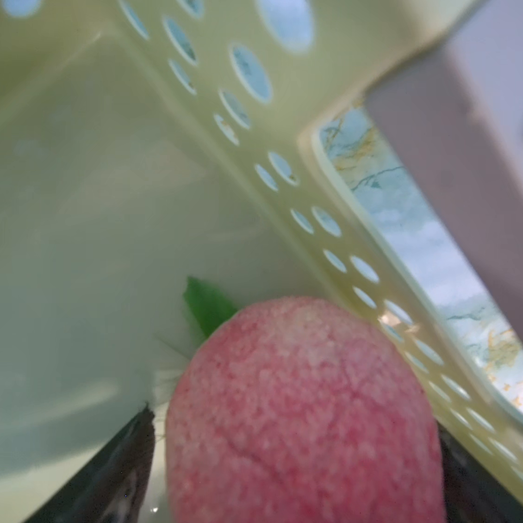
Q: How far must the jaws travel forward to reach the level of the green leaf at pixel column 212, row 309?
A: Approx. 2.1 centimeters
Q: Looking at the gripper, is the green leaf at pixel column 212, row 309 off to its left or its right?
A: Left
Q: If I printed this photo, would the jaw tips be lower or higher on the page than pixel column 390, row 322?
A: Lower
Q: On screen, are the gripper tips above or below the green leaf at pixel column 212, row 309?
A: Below
